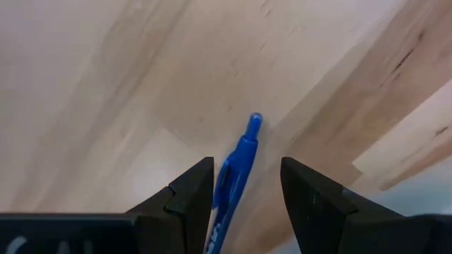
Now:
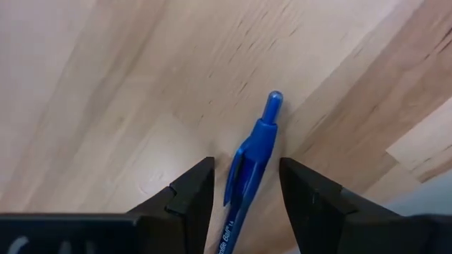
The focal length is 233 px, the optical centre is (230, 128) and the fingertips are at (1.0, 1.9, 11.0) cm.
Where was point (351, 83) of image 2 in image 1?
[320, 107]
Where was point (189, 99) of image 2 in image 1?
[182, 116]
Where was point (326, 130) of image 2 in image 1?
[300, 145]
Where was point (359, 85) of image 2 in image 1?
[326, 108]
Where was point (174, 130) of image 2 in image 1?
[170, 143]
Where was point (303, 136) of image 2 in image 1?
[281, 150]
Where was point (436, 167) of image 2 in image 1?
[394, 177]
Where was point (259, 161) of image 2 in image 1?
[242, 171]
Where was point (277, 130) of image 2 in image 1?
[257, 145]
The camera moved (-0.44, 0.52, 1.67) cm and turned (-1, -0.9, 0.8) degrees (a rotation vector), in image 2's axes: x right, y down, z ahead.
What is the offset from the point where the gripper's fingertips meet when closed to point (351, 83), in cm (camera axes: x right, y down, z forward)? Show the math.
Match in image 1: (320, 107)
Lens distortion: small
Without the rotation = (320, 107) rotated by (1, 0.9, -0.8) degrees = (324, 101)
Disparity in x = 324 - 351 = -27 px
Pixels from centre = 324 - 230 = 94 px
Depth = (focal length * move right - pixels from centre * move ahead) / disparity = (233 * (-0.44) - 94 * 1.67) / (-27) = (-102.52 - 156.98) / (-27) = -259.5 / (-27) = 9.6 cm
Right of the camera = (x - centre x) * depth / focal length = (351 - 230) * 9.6 / 233 = 5.0 cm
Down from the camera = (y - centre y) * depth / focal length = (83 - 128) * 9.6 / 233 = -1.9 cm
From the fingertips = (right, down, depth) - fingertips = (5.0, -1.9, 9.6) - (1.0, 1.9, 11.0) = (4.0, -3.8, -1.4) cm
Would the fingertips close on that exact spot? no
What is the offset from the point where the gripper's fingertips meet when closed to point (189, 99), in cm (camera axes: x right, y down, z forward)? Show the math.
Match in image 1: (182, 116)
Lens distortion: small
Without the rotation = (182, 116) rotated by (1, 0.9, -0.8) degrees = (186, 113)
Disparity in y = 113 - 99 = 14 px
Pixels from centre = 113 - 128 = -15 px
Depth = (focal length * move down - pixels from centre * move ahead) / disparity = (233 * 0.52 - (-15) * 1.67) / 14 = (121.16 - (-25.05)) / 14 = 146.21 / 14 = 10.4 cm
Right of the camera = (x - centre x) * depth / focal length = (189 - 230) * 10.4 / 233 = -1.8 cm
Down from the camera = (y - centre y) * depth / focal length = (99 - 128) * 10.4 / 233 = -1.3 cm
From the fingertips = (right, down, depth) - fingertips = (-1.8, -1.3, 10.4) - (1.0, 1.9, 11.0) = (-2.8, -3.2, -0.6) cm
Would the fingertips close on that exact spot? no
